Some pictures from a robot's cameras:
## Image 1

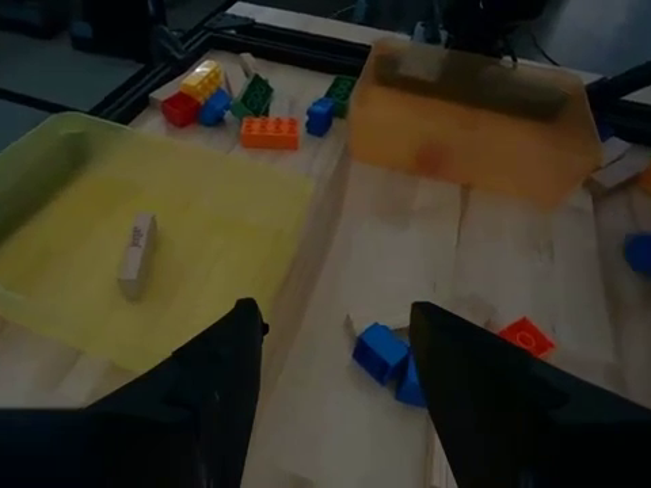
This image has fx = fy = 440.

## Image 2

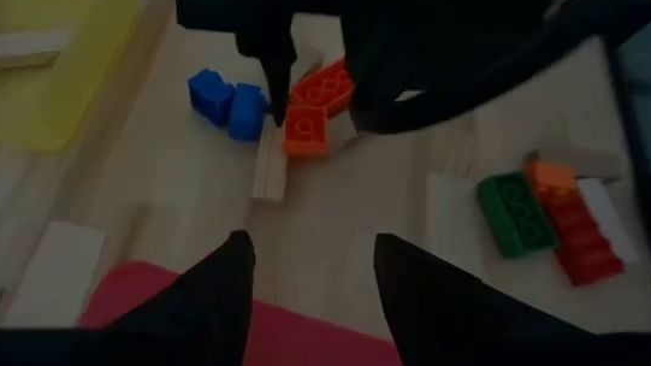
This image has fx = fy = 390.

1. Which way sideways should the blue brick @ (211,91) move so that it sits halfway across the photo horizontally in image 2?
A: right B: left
A
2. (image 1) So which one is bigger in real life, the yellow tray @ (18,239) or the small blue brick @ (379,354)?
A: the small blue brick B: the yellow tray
B
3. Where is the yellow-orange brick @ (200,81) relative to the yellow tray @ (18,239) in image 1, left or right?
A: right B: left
A
